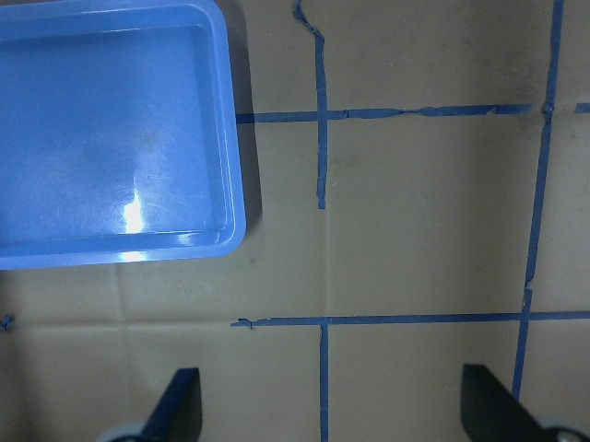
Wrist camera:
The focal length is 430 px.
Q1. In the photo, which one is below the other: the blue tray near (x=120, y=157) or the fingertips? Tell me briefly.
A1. In the photo, the fingertips are below the blue tray near (x=120, y=157).

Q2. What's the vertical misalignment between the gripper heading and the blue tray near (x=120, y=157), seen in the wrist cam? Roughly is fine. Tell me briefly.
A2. Go 0.10 m up.

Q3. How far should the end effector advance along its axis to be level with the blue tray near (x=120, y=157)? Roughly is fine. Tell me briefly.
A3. 0.32 m.

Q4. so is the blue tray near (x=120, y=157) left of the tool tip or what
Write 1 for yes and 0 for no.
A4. 1

